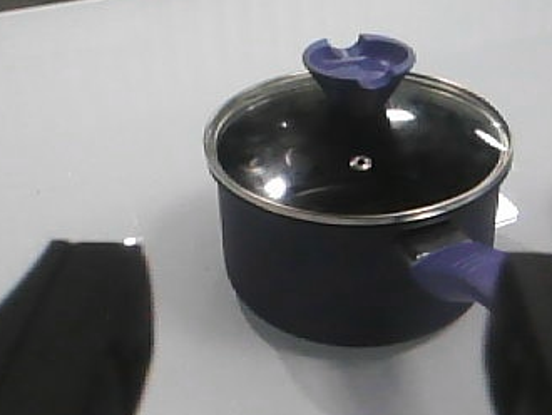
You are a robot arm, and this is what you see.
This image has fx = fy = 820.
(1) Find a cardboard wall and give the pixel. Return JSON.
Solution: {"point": null}
(2) Can you see the pot handle? Return JSON.
Solution: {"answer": true}
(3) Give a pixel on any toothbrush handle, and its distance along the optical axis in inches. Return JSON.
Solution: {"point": null, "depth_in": null}
(4) I need the actual distance from point column 432, row 405 to point column 495, row 0, not the on-screen one. In inches, please. A rough figure will do. Return JSON.
Solution: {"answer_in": 22}
